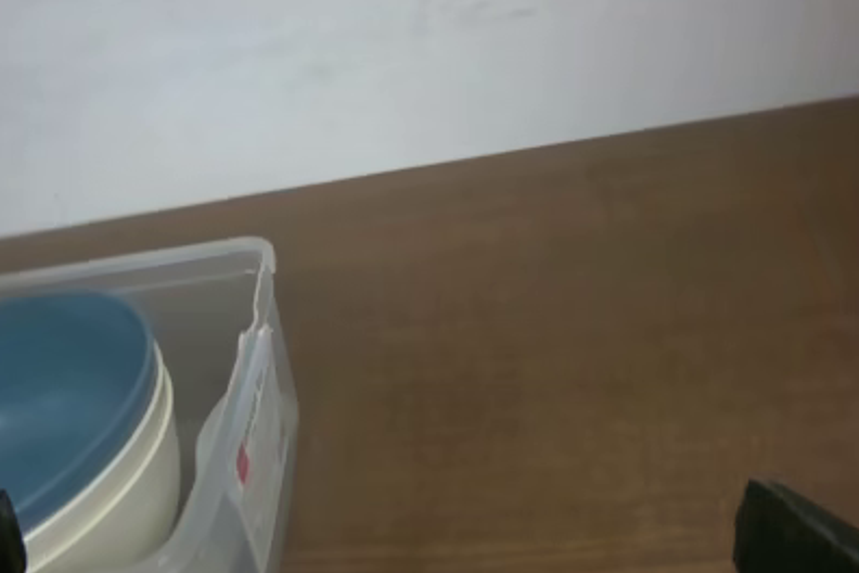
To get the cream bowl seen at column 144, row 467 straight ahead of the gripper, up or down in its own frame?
It's down.
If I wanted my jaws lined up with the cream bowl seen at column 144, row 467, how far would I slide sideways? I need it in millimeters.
Estimate: 82 millimeters left.
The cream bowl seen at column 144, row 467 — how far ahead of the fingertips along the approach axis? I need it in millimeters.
135 millimeters more.
